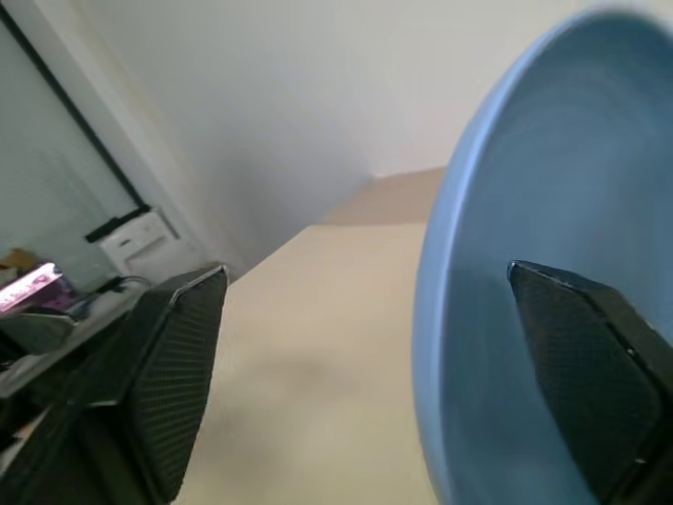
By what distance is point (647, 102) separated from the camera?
125 mm

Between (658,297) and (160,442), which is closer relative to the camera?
(160,442)

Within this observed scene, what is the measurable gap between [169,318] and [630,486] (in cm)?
7.7

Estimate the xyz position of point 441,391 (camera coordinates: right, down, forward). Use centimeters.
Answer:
(2.1, 2.6, 7.7)

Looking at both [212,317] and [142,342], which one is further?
[212,317]

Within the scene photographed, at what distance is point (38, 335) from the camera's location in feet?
0.719

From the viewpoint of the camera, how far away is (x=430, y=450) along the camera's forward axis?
7.4 centimetres

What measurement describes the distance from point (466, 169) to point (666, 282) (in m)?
0.112

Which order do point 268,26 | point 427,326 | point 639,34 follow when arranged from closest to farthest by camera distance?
point 427,326, point 639,34, point 268,26

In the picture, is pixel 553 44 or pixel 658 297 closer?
pixel 553 44

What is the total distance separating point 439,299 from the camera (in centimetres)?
8.1

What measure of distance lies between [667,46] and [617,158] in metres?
0.033

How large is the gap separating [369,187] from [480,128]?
751 mm

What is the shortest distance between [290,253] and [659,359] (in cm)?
68.2

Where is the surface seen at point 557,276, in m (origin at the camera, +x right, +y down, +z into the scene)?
(0.046, 0.005, 0.083)

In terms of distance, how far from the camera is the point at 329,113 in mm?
825

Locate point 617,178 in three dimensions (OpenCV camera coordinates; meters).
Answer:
(0.095, -0.024, 0.135)

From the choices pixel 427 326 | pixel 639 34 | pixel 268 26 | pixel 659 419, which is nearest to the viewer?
pixel 659 419

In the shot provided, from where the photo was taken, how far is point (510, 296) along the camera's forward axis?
0.099 m

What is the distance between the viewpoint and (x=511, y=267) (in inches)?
3.75

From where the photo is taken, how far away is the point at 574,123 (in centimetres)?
11.9

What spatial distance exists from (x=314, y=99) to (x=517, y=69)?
78.9 centimetres

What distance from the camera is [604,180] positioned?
0.435 feet
